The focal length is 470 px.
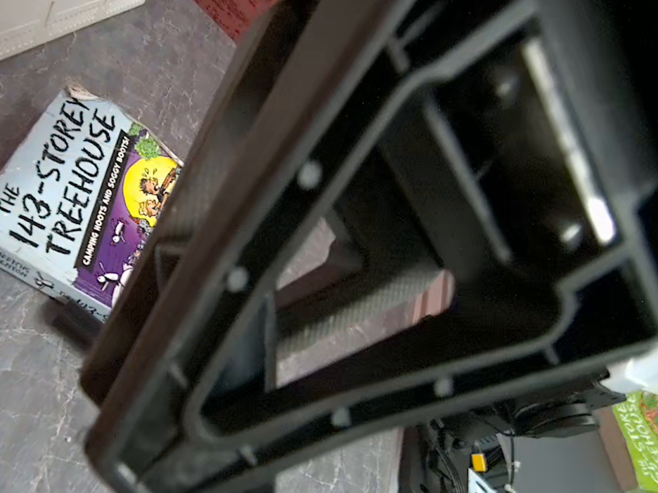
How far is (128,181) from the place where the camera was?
1.015 feet

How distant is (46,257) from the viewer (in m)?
0.252

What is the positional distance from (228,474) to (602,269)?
5.6cm

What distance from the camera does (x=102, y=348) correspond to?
78mm

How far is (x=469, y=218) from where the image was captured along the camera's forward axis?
2.83 inches

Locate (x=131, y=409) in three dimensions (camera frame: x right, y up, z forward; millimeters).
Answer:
(-25, -19, 56)

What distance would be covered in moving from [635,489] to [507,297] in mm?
713

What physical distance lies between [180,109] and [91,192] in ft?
0.581

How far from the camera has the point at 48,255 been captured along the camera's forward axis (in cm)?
25.3

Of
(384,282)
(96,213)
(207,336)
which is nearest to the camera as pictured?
(207,336)

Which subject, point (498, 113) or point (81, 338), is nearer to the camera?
point (498, 113)

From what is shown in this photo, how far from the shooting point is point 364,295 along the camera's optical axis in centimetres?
10.6

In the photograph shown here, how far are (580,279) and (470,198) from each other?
1.7 cm

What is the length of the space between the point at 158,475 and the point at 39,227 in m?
0.250

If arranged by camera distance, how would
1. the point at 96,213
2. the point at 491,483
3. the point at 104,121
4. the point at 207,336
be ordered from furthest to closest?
the point at 491,483
the point at 104,121
the point at 96,213
the point at 207,336

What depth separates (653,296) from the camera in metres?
0.073

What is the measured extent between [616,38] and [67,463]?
0.889ft

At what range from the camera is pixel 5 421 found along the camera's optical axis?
21.5 cm

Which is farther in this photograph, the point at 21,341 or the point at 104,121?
the point at 104,121

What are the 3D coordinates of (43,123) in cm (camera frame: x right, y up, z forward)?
(-18.4, 7.5, 27.8)

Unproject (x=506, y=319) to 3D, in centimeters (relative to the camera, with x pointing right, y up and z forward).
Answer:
(2.5, -1.0, 7.5)

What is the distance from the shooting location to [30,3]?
0.999 feet

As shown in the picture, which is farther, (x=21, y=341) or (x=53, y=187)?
(x=53, y=187)
